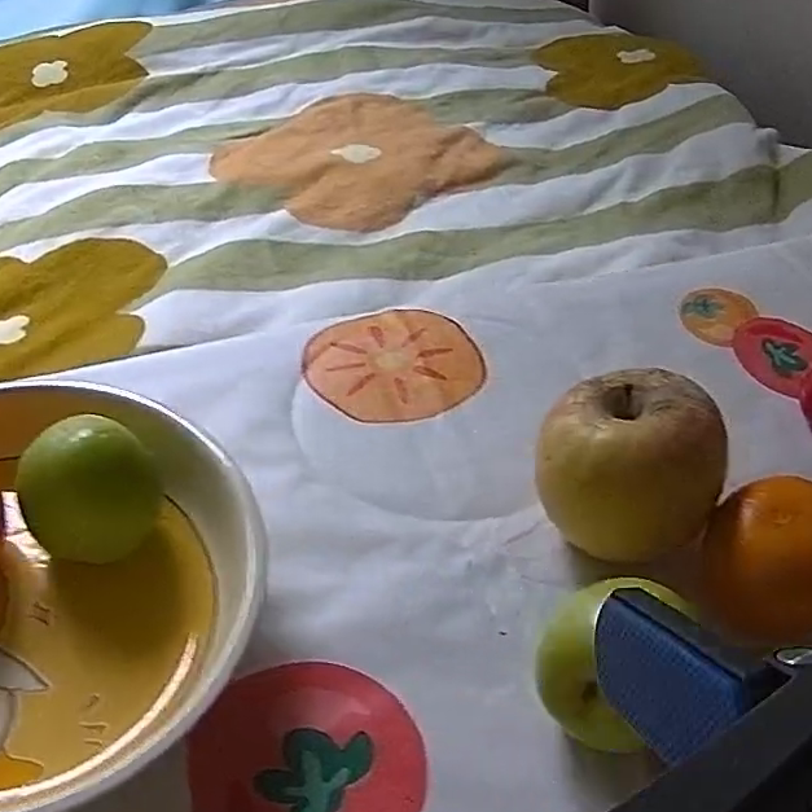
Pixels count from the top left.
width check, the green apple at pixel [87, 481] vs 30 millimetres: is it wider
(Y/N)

Y

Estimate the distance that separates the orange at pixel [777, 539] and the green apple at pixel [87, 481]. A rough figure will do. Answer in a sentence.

My estimate is 239 millimetres.

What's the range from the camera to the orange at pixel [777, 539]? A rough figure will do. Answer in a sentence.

Its depth is about 295 millimetres.

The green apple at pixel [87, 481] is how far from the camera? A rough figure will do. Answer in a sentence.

It's 331 millimetres away.

